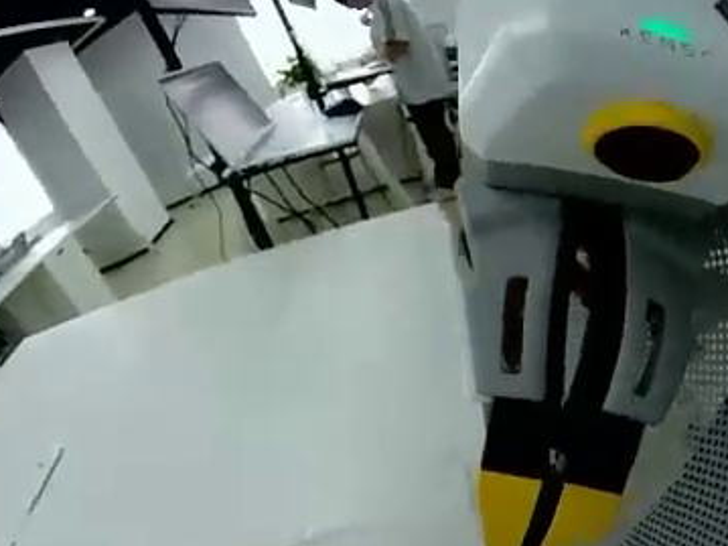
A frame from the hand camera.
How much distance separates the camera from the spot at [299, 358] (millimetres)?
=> around 382 mm
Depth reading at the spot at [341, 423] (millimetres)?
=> around 319 mm
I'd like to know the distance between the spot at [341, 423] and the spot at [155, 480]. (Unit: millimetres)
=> around 162 mm
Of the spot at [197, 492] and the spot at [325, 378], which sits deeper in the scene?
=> the spot at [325, 378]
